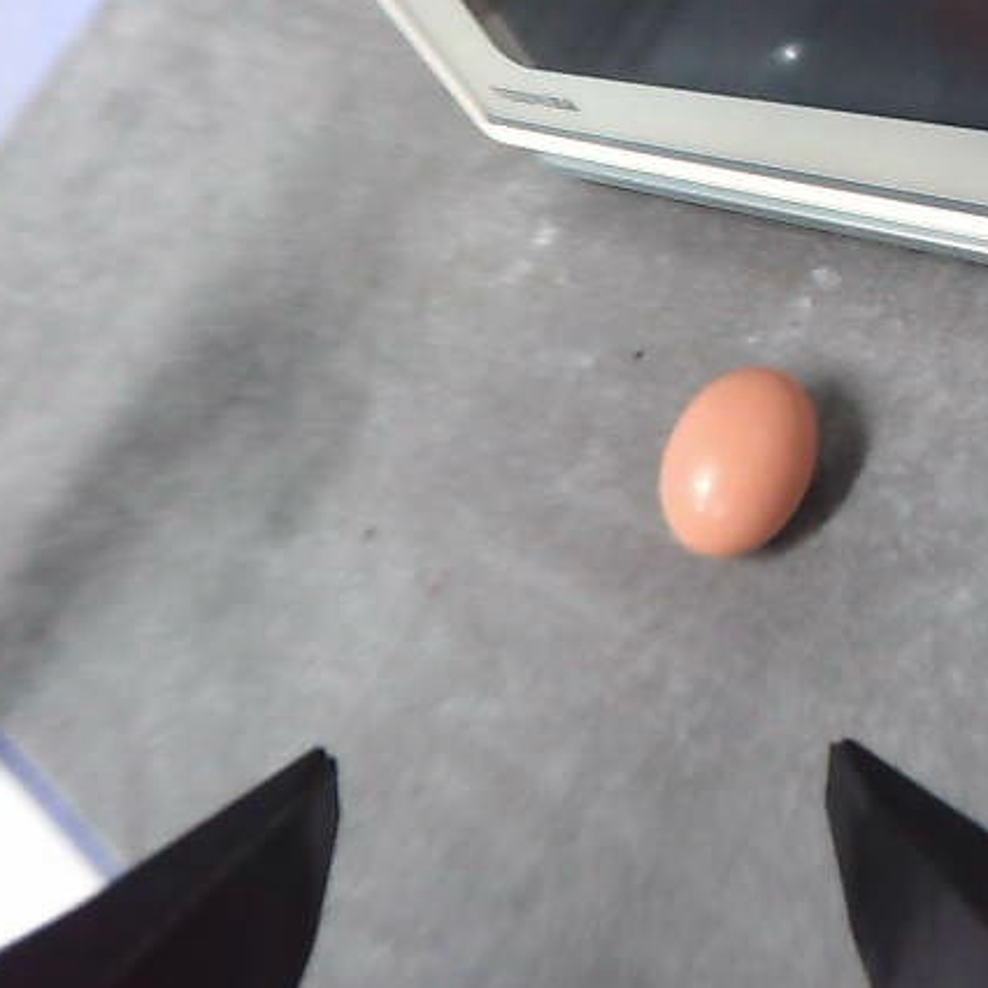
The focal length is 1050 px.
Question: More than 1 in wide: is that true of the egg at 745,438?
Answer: Yes

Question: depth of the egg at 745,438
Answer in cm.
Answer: 29.9 cm

